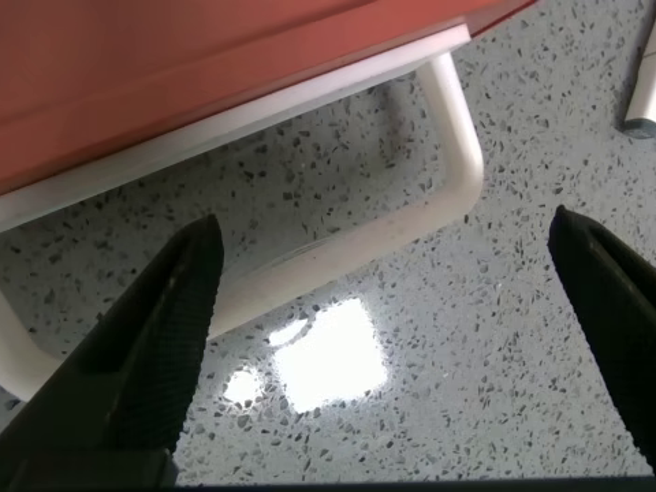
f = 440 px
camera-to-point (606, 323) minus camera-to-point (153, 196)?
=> -6.8cm
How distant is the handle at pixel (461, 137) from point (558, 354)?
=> 13.5cm
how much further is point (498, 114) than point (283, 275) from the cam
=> 5.9cm
